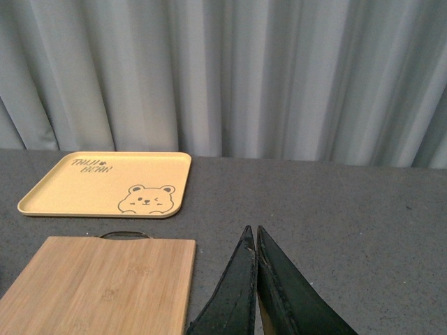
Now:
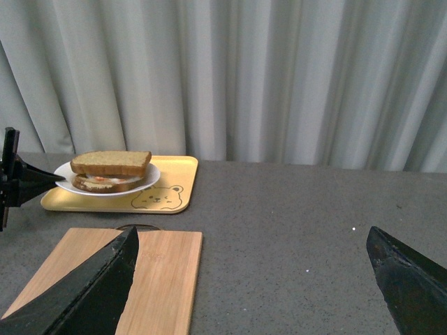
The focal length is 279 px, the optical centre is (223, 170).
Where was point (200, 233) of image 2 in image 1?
[192, 241]
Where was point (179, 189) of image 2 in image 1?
[170, 189]
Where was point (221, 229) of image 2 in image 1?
[216, 236]
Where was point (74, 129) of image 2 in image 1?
[57, 124]
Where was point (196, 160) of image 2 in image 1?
[189, 156]
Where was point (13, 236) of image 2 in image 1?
out of view
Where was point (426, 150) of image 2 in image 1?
[435, 145]
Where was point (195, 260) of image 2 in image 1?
[187, 274]
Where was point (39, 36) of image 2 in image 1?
[11, 20]
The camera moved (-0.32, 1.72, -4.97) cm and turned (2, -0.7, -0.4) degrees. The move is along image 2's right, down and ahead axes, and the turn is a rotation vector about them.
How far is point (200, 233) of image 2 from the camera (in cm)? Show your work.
In image 1: (192, 241)
Lens distortion: small
Without the rotation = (192, 241) rotated by (-2, 0.7, 0.4) degrees = (195, 251)
Shift in y = 251 − 233 = 18 px
Pixels from centre = 251 − 170 = 81 px
Depth = (focal length × move down − pixels from centre × move ahead) / shift = (279 × 1.72 − 81 × (-4.97)) / 18 = (479.88 − (-402.57)) / 18 = 882.45 / 18 = 49.0 cm
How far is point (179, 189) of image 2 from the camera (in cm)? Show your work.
In image 1: (170, 189)
Lens distortion: small
Without the rotation = (170, 189) rotated by (-2, 0.7, 0.4) degrees = (173, 198)
Shift in y = 198 − 189 = 9 px, too small to triangulate
Estimated depth ≈ 62.6 cm
